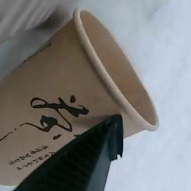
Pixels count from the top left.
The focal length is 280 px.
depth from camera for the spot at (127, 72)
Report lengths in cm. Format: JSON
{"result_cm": 17.6}

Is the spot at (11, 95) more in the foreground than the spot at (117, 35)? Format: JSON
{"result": true}

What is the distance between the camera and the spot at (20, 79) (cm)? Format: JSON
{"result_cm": 13.4}

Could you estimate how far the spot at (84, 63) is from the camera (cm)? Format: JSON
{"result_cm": 11.5}

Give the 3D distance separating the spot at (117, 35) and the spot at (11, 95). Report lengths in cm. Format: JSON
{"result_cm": 7.9}

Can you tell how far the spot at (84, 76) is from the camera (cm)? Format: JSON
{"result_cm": 11.6}

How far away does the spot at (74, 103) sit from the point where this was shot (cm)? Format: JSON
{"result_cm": 12.1}

